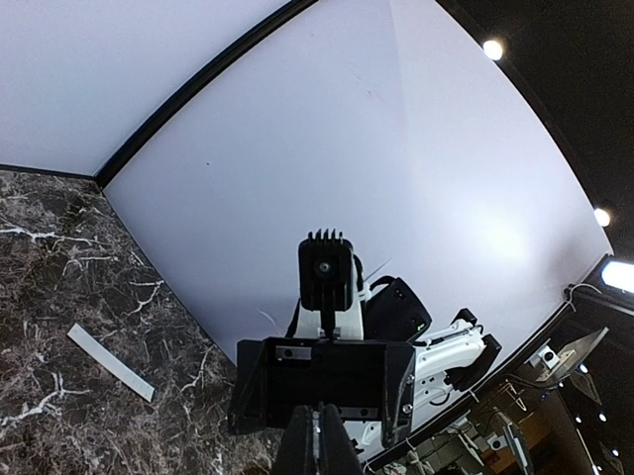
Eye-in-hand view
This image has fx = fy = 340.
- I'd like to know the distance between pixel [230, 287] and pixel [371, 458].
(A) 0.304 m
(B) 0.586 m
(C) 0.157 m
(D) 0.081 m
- (B) 0.586 m
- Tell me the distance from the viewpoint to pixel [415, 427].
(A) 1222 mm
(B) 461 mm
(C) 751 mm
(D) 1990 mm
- (C) 751 mm
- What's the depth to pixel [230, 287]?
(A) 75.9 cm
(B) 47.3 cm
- (A) 75.9 cm
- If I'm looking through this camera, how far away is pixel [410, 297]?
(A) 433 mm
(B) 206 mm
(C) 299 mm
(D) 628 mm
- (C) 299 mm
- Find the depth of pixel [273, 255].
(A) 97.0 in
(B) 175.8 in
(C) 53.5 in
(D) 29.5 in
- (D) 29.5 in
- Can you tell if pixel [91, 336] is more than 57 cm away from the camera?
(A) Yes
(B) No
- (B) No
